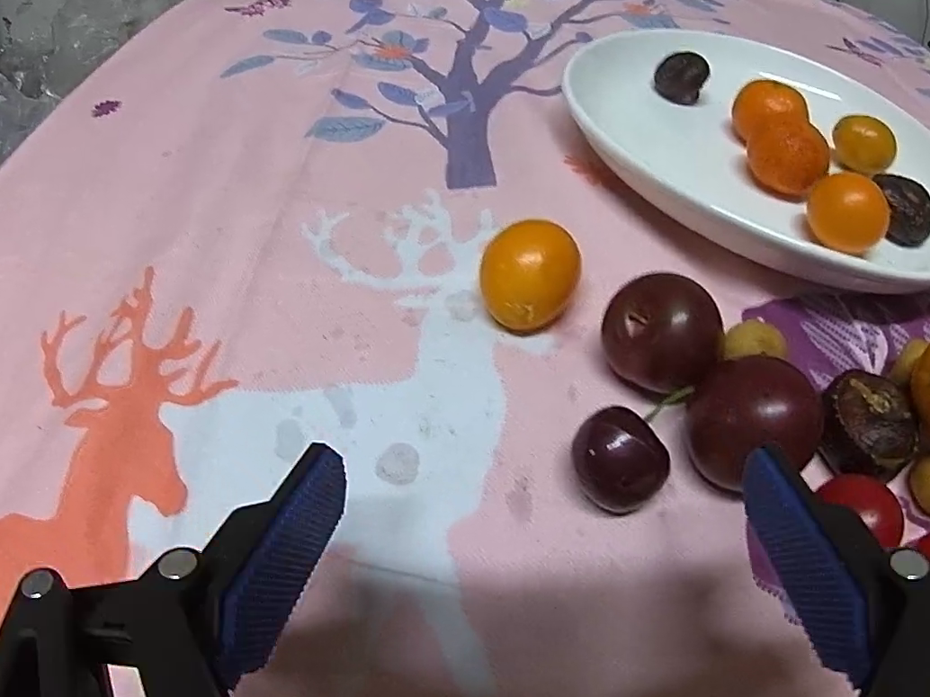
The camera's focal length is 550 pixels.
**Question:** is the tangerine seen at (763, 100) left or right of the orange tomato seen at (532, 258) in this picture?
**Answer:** right

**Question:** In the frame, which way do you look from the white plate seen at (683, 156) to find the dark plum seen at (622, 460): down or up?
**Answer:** down

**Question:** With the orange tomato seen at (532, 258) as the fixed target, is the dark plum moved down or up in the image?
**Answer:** up

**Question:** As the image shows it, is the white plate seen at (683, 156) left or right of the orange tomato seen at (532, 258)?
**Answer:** right

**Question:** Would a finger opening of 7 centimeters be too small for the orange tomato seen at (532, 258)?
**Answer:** no

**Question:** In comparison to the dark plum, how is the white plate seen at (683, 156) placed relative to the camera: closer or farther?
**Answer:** farther

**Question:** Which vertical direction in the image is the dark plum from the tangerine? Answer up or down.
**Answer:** down

